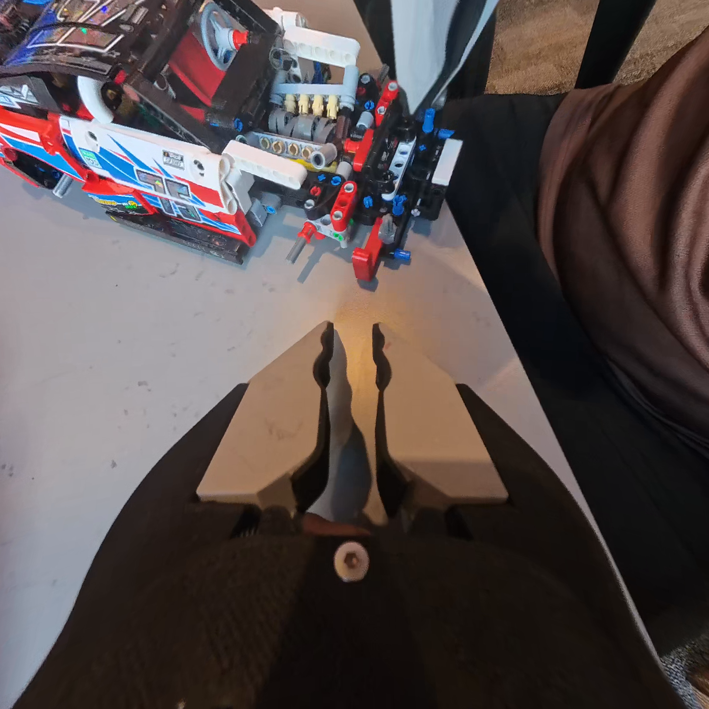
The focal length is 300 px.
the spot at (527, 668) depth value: 0.039 m
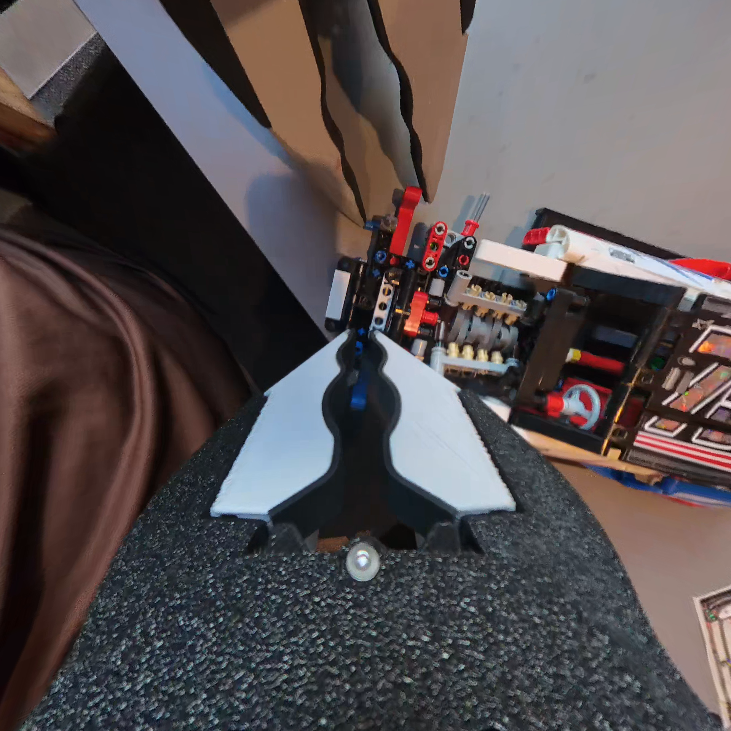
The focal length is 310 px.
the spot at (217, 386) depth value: 0.236 m
